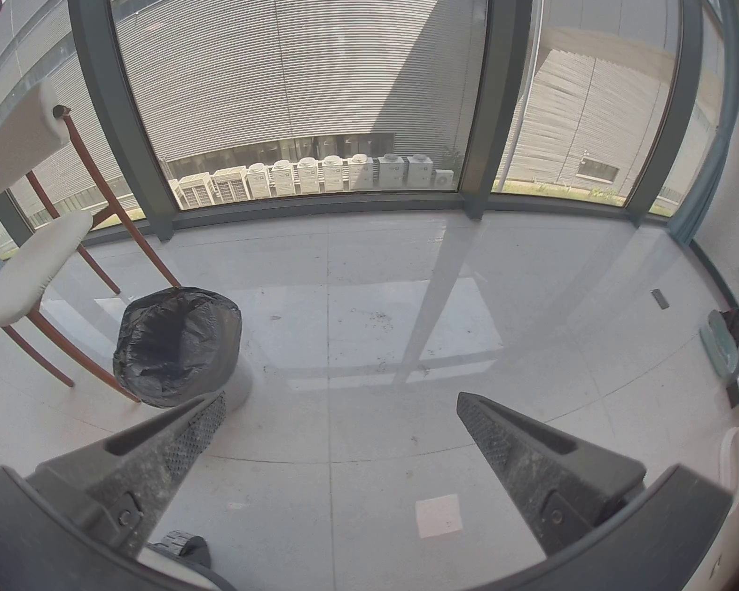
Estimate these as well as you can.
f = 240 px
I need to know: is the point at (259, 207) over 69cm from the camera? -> Yes.
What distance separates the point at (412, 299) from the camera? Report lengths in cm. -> Approx. 77.3cm.
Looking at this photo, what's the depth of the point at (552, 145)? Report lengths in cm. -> Approx. 92.9cm.
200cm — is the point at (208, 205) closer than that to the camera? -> Yes.
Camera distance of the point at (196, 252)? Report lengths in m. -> Approx. 0.873m.
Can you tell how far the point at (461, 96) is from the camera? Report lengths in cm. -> Approx. 76.0cm.
